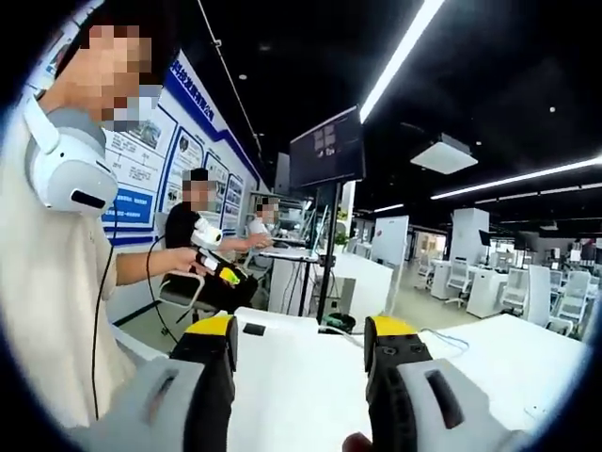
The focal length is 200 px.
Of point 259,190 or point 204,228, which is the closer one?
point 204,228

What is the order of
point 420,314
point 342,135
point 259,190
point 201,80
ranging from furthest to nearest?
1. point 259,190
2. point 420,314
3. point 201,80
4. point 342,135

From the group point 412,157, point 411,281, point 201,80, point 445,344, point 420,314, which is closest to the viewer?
point 445,344

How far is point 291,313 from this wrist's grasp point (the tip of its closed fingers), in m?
1.861

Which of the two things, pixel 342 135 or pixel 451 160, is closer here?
pixel 342 135

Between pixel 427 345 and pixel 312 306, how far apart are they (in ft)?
6.315

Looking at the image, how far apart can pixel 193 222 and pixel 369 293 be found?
5.550ft

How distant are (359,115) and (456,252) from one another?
254.41 inches

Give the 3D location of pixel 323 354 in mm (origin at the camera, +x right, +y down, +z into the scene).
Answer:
(48, 272, 362)

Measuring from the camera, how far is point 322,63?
1.644 m

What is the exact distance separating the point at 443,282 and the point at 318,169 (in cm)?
376.2

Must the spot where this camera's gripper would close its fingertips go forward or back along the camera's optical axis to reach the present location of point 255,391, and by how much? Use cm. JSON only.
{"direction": "forward", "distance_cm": 9.3}

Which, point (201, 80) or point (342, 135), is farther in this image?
point (201, 80)

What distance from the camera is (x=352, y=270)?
185.4cm

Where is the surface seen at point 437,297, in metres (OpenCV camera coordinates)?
(2.857, 1.436, 3.212)

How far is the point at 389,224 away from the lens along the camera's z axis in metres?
2.509

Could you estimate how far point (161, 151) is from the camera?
53.93 inches

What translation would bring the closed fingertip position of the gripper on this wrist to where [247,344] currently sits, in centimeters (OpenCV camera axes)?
(-12.5, 19.2, 23.0)

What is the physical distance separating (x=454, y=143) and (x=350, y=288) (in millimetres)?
2635

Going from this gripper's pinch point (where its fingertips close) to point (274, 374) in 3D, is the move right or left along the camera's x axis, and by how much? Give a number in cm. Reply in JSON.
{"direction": "left", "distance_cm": 5.8}

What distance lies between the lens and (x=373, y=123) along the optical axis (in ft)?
8.547

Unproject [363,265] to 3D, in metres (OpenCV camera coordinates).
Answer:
(0.663, 0.390, 1.998)

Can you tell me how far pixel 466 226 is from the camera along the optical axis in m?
4.642

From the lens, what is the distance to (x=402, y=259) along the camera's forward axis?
6.706 feet

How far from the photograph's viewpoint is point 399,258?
2.095 m

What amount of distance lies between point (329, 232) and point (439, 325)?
7.821 feet

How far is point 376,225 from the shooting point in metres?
2.958
